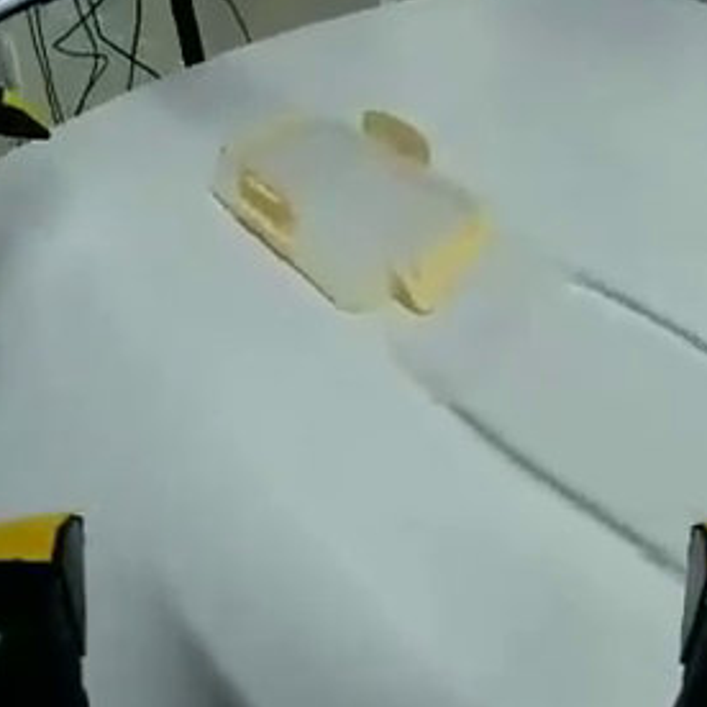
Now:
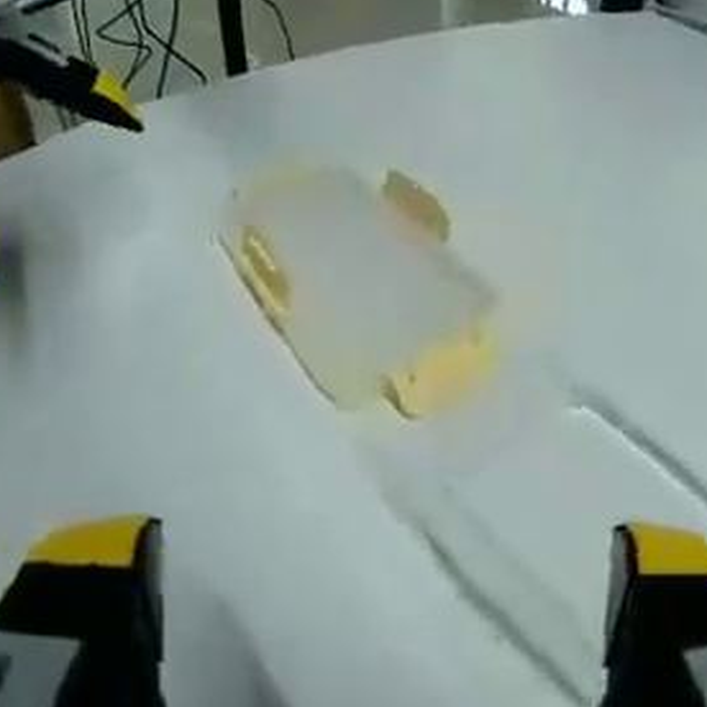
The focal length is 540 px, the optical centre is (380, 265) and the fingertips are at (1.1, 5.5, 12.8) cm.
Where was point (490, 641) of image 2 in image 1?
[539, 498]
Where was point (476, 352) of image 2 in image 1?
[473, 250]
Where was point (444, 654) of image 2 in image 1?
[495, 520]
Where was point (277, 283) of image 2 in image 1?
[282, 214]
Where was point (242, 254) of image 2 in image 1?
[239, 199]
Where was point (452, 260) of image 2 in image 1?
[438, 178]
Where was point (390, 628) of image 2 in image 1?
[441, 502]
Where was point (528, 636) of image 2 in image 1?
[573, 488]
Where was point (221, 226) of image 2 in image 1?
[213, 181]
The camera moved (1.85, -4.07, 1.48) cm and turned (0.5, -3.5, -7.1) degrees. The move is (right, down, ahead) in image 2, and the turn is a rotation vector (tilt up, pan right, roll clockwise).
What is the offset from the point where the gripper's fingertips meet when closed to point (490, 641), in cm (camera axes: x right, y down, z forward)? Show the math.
In image 1: (539, 498)
Lens distortion: too large to triangulate
Depth ≈ 15.9 cm
Right of the camera ≈ 4.0 cm
Down from the camera ≈ 13.7 cm
Offset = (right, down, depth) − fingertips = (4.0, 13.7, 15.9) − (1.1, 5.5, 12.8) = (2.9, 8.2, 3.1) cm
If I closed now, would that point be between the fingertips? no
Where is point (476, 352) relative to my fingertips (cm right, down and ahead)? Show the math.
In image 1: (473, 250)
Lens distortion: small
Without the rotation = (473, 250) rotated by (-0.5, 3.5, 7.1) degrees = (508, 268)
Disparity in y = 268 − 352 = -84 px
Pixels from centre = 268 − 265 = 3 px
Depth = (focal length × move down − pixels from centre × move ahead) ÷ disparity = (540 × (-4.07) − 3 × 1.48) ÷ (-84) = (-2197.8 − 4.44) ÷ (-84) = -2202.24 ÷ (-84) = 26.2 cm
Right of the camera ≈ 4.8 cm
Down from the camera ≈ 4.3 cm
Offset = (right, down, depth) − fingertips = (4.8, 4.3, 26.2) − (1.1, 5.5, 12.8) = (3.7, -1.2, 13.4) cm
If I closed now, would that point be between the fingertips? no
